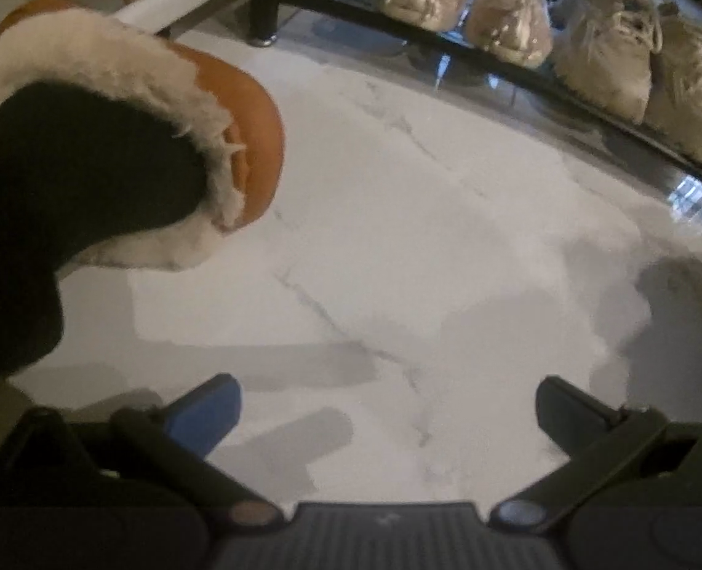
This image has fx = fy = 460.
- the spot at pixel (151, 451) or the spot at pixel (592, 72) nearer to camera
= spot at pixel (151, 451)
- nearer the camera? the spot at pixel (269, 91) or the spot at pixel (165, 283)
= spot at pixel (165, 283)
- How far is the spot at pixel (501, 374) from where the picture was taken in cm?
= 24
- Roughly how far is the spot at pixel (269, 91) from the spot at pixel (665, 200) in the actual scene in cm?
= 37
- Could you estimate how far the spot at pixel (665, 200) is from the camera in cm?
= 36
